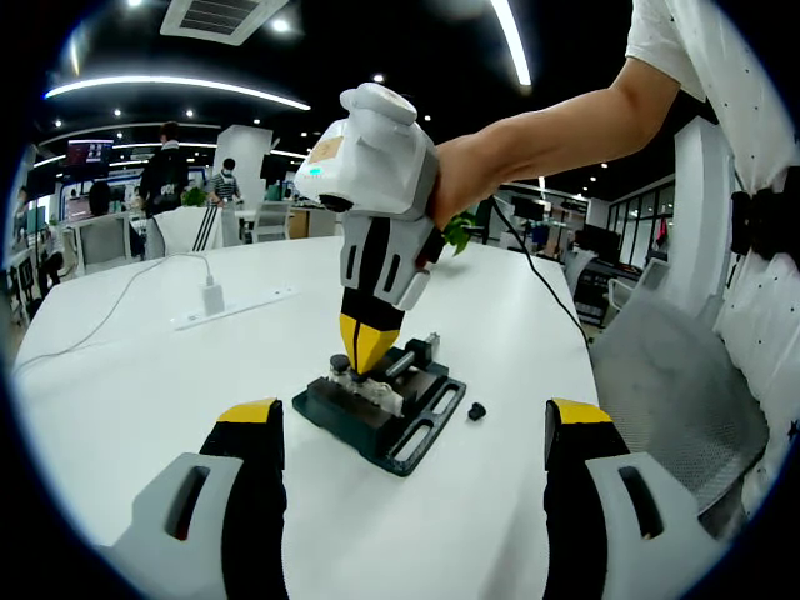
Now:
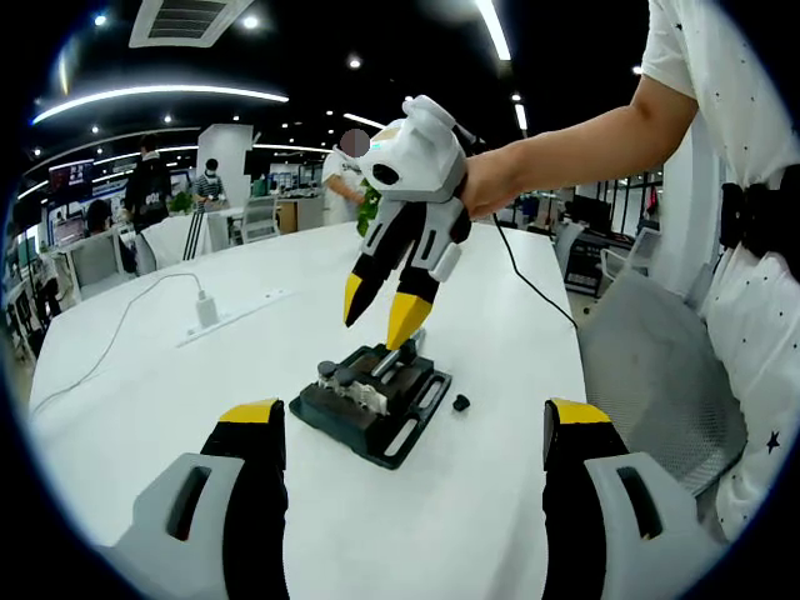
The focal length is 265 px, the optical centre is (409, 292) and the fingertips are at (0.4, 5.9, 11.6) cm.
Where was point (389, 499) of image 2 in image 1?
[396, 503]
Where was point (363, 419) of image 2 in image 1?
[375, 418]
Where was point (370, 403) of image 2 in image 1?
[383, 402]
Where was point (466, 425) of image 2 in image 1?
[481, 433]
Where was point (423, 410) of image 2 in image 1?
[437, 417]
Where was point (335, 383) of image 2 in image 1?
[347, 378]
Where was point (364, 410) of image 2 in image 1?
[376, 409]
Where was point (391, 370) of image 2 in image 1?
[405, 373]
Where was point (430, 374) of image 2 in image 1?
[445, 381]
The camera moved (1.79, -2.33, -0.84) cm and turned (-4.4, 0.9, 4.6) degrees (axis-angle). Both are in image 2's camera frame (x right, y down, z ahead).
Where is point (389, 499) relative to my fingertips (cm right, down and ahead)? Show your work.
In image 1: (396, 503)
Lens distortion: too large to triangulate
Estimated depth: about 16.9 cm
Right of the camera: about -1.7 cm
Down from the camera: about 17.1 cm
From the fingertips = (right, down, depth) - fingertips = (-1.7, 17.1, 16.9) - (0.4, 5.9, 11.6) = (-2.1, 11.2, 5.3) cm
Would closing now pinch that exact spot? no
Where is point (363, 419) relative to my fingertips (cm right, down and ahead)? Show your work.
In image 1: (375, 418)
Lens distortion: too large to triangulate
Estimated depth: about 20.4 cm
Right of the camera: about -4.0 cm
Down from the camera: about 10.7 cm
From the fingertips = (right, down, depth) - fingertips = (-4.0, 10.7, 20.4) - (0.4, 5.9, 11.6) = (-4.4, 4.8, 8.8) cm
Would closing now pinch that exact spot? no
